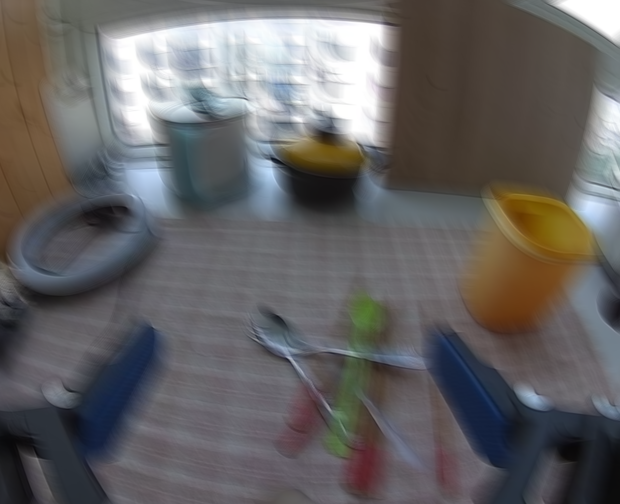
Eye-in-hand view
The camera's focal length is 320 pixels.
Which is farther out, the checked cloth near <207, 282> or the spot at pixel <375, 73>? spot at pixel <375, 73>
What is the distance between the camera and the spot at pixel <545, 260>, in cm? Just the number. 26.3
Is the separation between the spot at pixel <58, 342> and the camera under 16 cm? No.
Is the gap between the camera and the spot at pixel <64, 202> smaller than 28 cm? No.
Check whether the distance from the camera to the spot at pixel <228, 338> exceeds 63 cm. No.
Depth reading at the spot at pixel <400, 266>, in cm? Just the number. 43.8
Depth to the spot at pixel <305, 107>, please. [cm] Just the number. 65.5
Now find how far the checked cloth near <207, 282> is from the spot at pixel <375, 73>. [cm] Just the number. 53.7
